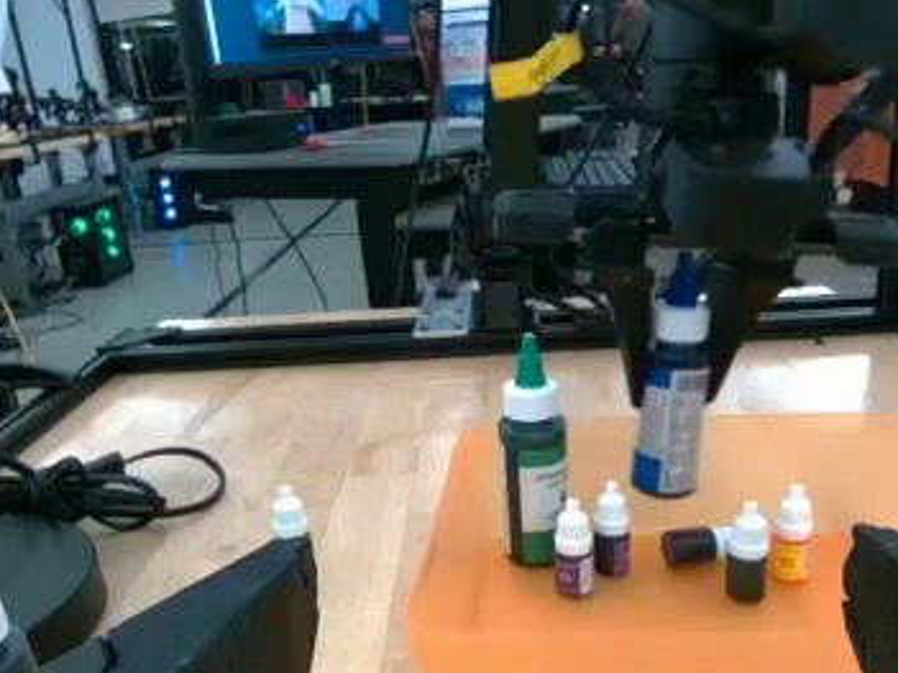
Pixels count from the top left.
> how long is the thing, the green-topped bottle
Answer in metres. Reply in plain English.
0.120 m or so.
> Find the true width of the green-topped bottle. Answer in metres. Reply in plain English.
Around 0.031 m across.
